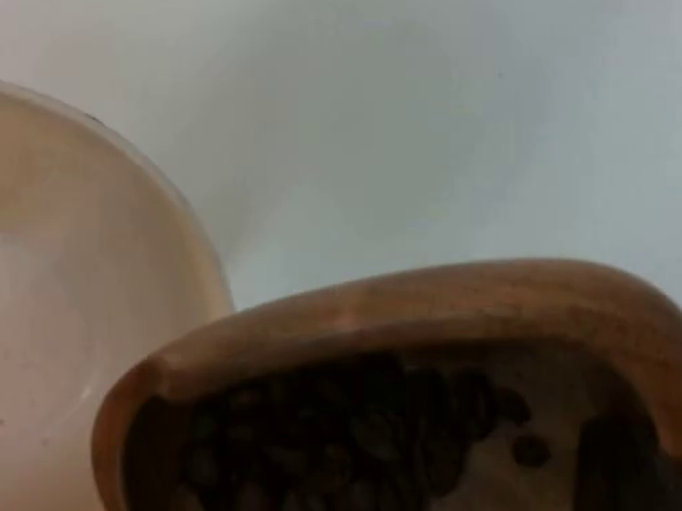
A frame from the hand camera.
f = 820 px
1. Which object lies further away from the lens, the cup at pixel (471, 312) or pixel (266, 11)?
Pixel (266, 11)
